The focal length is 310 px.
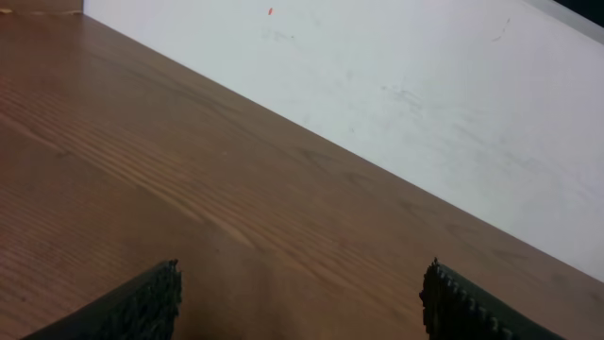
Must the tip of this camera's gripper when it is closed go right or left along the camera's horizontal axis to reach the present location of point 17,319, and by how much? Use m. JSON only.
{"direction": "left", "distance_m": 0.182}

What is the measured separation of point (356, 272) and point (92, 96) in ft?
1.361

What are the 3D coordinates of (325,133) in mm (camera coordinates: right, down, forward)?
(43, -76, 635)

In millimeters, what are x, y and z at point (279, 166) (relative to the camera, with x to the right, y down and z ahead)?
(-38, -6, 475)

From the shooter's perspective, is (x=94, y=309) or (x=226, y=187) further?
(x=226, y=187)

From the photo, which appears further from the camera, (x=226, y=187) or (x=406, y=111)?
(x=406, y=111)

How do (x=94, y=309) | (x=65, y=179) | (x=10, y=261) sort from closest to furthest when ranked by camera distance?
(x=94, y=309) → (x=10, y=261) → (x=65, y=179)

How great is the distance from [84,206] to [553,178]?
749mm

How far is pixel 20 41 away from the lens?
44.6 centimetres

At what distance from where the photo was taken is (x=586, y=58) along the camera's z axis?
0.490 metres

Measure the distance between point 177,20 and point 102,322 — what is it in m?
0.651

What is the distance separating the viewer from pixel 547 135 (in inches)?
21.72

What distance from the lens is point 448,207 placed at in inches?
24.82

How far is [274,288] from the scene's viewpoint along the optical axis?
29.4cm

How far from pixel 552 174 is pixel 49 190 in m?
0.772

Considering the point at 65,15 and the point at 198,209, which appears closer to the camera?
the point at 198,209

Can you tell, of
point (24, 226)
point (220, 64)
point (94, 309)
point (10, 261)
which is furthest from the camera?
point (220, 64)

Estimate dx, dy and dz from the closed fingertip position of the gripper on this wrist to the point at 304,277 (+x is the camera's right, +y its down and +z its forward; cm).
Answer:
(0.1, 7.9, 22.7)

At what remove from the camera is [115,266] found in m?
0.247

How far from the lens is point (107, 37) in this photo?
0.576 metres

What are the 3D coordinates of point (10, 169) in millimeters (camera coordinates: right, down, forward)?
(-266, -1, 275)

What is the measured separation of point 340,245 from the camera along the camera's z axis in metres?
0.386

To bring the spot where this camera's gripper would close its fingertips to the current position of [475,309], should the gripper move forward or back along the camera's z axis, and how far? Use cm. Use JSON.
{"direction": "back", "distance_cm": 2.8}

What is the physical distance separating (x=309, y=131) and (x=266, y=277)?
38.1 centimetres

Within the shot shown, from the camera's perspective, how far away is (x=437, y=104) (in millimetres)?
566

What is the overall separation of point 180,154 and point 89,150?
0.323 ft

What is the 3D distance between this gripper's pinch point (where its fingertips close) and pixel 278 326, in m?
0.200
